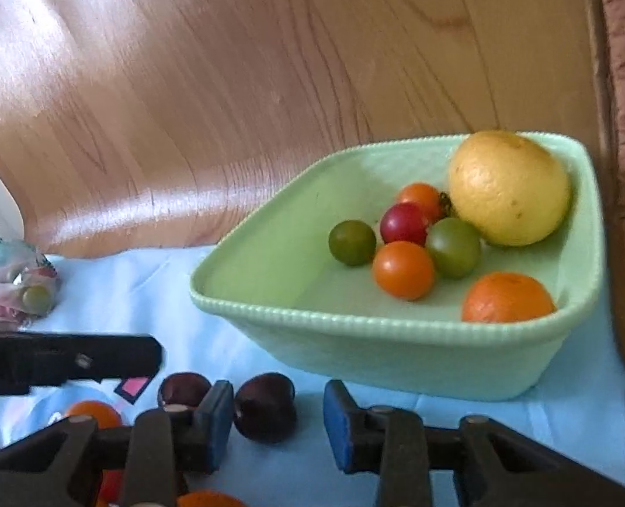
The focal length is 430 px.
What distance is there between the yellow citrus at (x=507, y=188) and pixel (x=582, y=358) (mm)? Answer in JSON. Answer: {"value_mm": 82}
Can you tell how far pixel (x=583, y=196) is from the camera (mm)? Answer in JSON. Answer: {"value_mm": 170}
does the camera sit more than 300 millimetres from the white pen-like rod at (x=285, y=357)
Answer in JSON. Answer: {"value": null}
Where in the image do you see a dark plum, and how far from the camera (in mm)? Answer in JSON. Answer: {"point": [265, 406], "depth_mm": 159}
